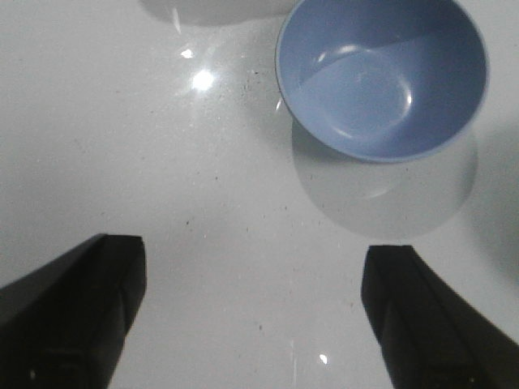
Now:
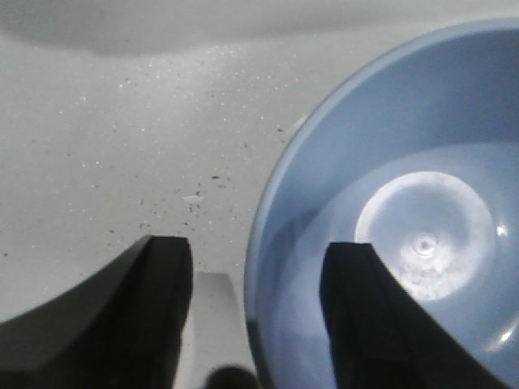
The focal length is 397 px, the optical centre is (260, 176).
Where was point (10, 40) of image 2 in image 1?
[155, 23]
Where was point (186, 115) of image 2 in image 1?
[237, 51]
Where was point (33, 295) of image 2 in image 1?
[159, 136]
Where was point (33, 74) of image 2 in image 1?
[165, 36]
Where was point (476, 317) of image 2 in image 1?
[391, 139]
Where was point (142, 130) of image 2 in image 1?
[216, 58]
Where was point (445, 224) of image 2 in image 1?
[370, 95]
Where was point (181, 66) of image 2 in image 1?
[235, 30]
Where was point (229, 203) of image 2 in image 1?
[259, 90]
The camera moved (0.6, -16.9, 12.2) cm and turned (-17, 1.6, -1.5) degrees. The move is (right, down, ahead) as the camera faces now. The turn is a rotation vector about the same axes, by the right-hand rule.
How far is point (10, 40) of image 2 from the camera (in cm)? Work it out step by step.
Same point in image 1: (155, 23)
Lens distortion: small
With the camera's turn undone = (155, 23) rotated by (17, -1.6, 1.5) degrees = (129, -141)
Disparity in y = -141 − 40 = -181 px
Pixels from centre = -141 − 176 = -317 px
Depth = (focal length × move down − pixels from centre × move ahead) ÷ disparity = (397 × (-16.9) − (-317) × 12.2) ÷ (-181) = (-6709.3 − (-3867.4)) ÷ (-181) = -2841.9 ÷ (-181) = 15.7 cm
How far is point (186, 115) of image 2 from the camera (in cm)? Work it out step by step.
Same point in image 1: (237, 51)
Lens distortion: small
With the camera's turn undone = (237, 51) rotated by (17, -1.6, 1.5) degrees = (227, -98)
Disparity in y = -98 − 115 = -213 px
Pixels from centre = -98 − 176 = -274 px
Depth = (focal length × move down − pixels from centre × move ahead) ÷ disparity = (397 × (-16.9) − (-274) × 12.2) ÷ (-213) = (-6709.3 − (-3342.8)) ÷ (-213) = -3366.5 ÷ (-213) = 15.8 cm
